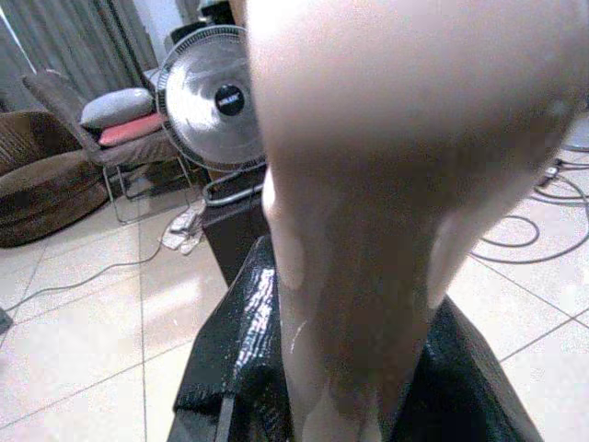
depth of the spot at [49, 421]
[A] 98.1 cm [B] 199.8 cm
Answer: [A] 98.1 cm
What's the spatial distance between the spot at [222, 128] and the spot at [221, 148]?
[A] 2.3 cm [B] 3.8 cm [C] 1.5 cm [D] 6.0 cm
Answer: [D] 6.0 cm
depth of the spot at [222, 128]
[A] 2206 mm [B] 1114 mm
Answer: [B] 1114 mm
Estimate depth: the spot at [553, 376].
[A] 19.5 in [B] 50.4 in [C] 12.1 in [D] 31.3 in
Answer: [D] 31.3 in
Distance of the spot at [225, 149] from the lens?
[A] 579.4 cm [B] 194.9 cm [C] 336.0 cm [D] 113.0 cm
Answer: [D] 113.0 cm
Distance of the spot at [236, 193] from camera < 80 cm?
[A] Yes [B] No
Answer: [B] No
